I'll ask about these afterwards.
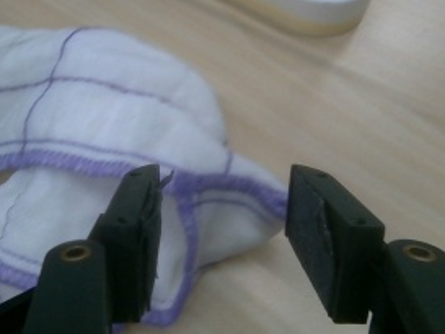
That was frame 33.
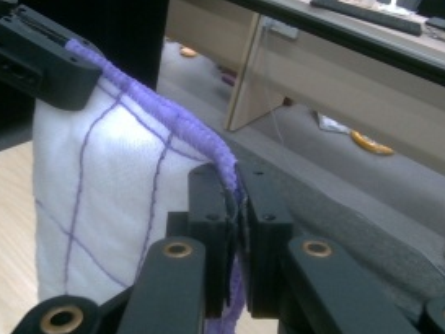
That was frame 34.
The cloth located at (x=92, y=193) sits 13 cm from the camera.
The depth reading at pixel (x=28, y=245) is 44 cm.
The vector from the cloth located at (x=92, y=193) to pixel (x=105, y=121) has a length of 3 cm.
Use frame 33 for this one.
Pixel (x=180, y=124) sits 15 cm from the camera.
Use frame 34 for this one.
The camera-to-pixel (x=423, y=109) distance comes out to 133 cm.
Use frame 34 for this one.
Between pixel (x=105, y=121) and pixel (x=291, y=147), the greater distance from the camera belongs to pixel (x=291, y=147).
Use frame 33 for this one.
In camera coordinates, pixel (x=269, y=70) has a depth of 22 cm.
